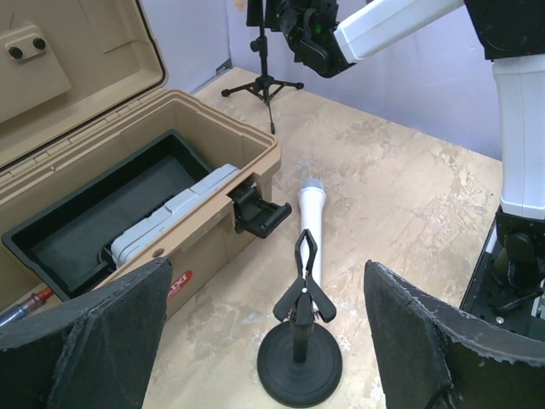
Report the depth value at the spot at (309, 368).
45.4 centimeters

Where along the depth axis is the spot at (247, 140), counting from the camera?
52.4 centimeters

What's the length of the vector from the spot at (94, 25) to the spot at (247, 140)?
25.9 centimeters

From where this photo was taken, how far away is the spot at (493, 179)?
66.9 centimeters

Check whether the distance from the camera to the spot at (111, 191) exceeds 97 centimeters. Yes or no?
No

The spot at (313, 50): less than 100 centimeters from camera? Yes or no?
Yes

